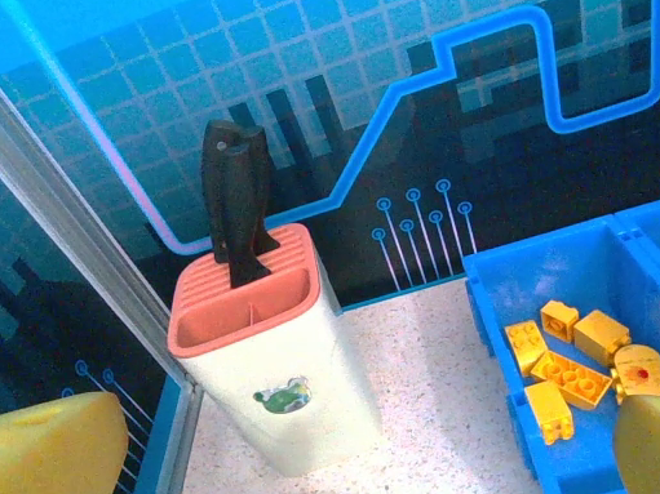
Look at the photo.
For the spot at pixel (349, 417) and the spot at pixel (654, 191), which is farther from the camera?
Answer: The spot at pixel (654, 191)
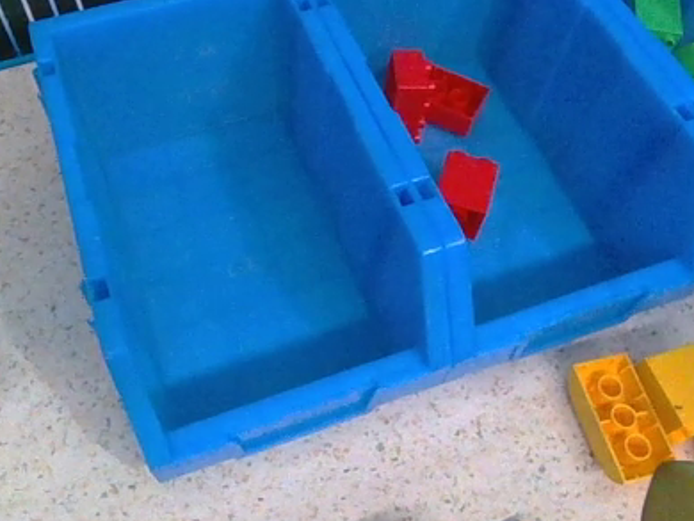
For the spot at pixel (314, 269) and the spot at pixel (657, 504), which is farther from the camera?
Answer: The spot at pixel (314, 269)
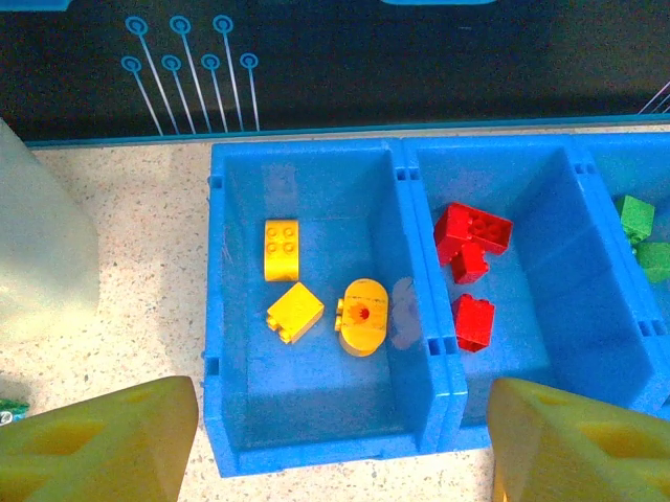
For the spot at pixel (605, 447) and the spot at pixel (400, 156), which is farther from the camera?
Answer: The spot at pixel (400, 156)
